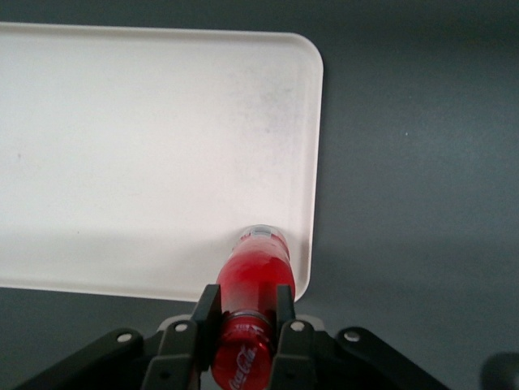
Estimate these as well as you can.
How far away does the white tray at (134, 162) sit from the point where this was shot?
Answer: 317 millimetres.
